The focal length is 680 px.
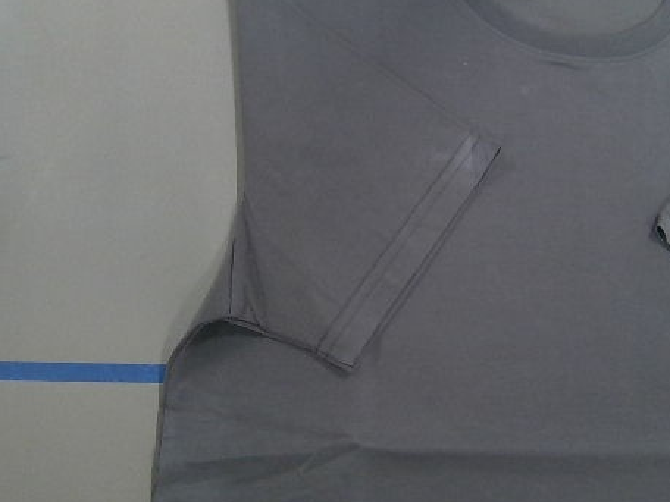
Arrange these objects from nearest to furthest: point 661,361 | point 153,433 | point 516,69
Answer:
point 153,433
point 661,361
point 516,69

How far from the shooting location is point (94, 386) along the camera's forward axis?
37.4 centimetres

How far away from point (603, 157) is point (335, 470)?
25.6 cm

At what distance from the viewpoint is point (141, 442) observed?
0.367 meters

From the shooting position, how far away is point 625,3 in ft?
1.531

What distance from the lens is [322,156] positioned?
417 millimetres

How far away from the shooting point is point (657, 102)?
0.446 m

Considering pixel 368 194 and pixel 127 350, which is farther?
pixel 368 194

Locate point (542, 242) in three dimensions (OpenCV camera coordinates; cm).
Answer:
(12.7, -0.5, 41.2)

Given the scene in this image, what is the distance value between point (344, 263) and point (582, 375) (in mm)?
154

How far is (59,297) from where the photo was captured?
386mm

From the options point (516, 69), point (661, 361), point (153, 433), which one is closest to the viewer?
point (153, 433)

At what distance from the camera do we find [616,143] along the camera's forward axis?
435 millimetres

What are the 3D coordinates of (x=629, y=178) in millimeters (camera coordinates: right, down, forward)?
(188, -47, 428)

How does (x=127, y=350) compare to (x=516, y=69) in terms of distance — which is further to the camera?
(x=516, y=69)

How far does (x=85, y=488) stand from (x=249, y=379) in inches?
3.89

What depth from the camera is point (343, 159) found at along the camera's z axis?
1.369 feet

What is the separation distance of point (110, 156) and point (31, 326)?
0.107m

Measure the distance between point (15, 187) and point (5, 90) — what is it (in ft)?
0.203

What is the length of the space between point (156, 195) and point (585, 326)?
0.867ft

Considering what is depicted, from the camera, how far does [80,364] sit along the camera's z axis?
1.235ft

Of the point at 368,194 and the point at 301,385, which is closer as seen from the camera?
the point at 301,385

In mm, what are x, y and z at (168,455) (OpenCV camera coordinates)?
(-88, 109, 366)
